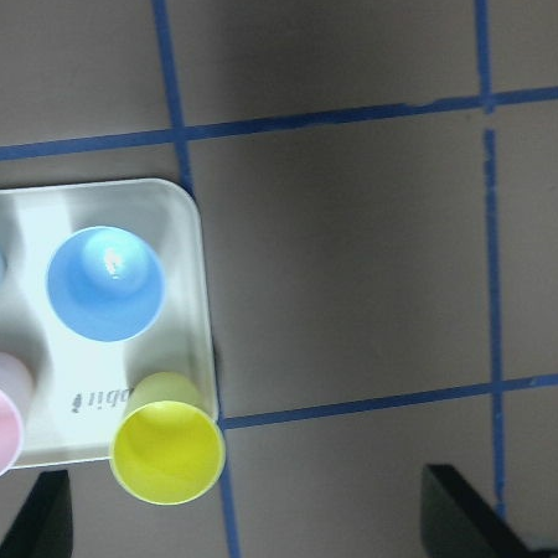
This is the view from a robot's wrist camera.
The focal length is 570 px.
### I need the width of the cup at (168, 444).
8 cm.

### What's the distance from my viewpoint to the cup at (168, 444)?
43 cm.

